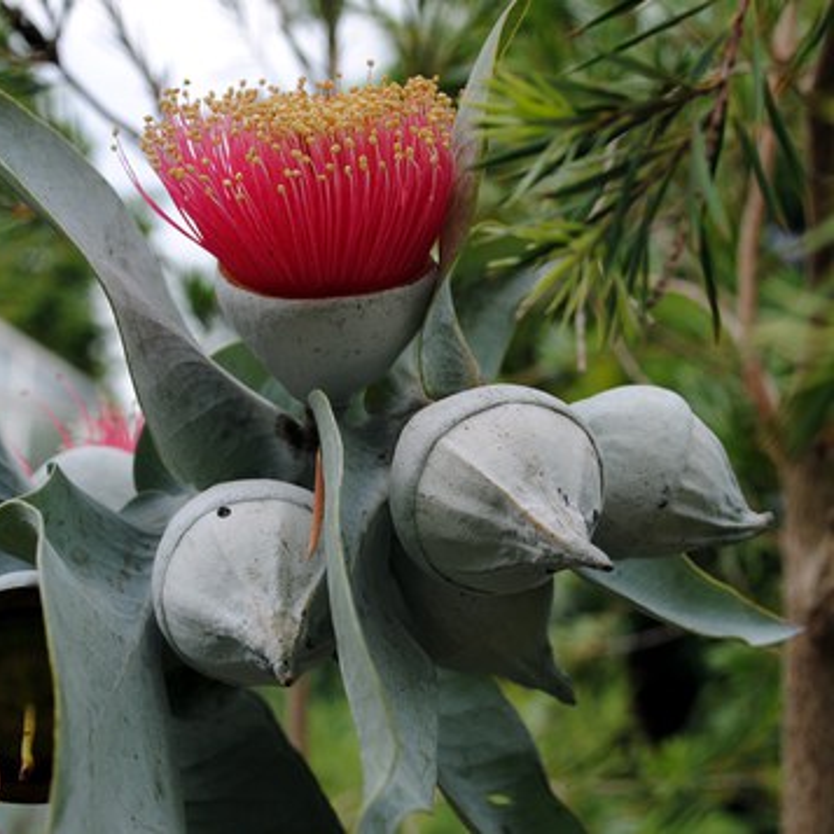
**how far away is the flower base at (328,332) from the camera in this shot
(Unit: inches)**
20.4 inches

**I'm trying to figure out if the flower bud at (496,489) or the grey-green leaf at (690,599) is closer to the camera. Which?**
the flower bud

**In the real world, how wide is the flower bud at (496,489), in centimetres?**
4.6 centimetres

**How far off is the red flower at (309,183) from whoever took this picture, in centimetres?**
52.2 centimetres

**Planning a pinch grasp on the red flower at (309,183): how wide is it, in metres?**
0.072 metres

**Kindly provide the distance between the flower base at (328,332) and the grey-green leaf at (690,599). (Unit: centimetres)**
12.8 centimetres

